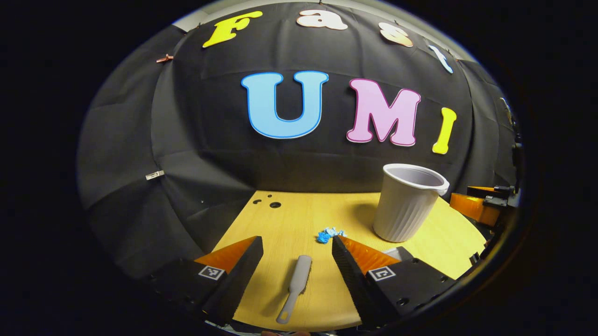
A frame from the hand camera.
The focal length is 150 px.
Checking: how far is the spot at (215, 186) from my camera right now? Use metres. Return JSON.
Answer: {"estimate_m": 0.682}
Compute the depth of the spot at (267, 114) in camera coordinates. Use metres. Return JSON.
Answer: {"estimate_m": 0.574}
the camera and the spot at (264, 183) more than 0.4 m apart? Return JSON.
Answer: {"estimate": true}
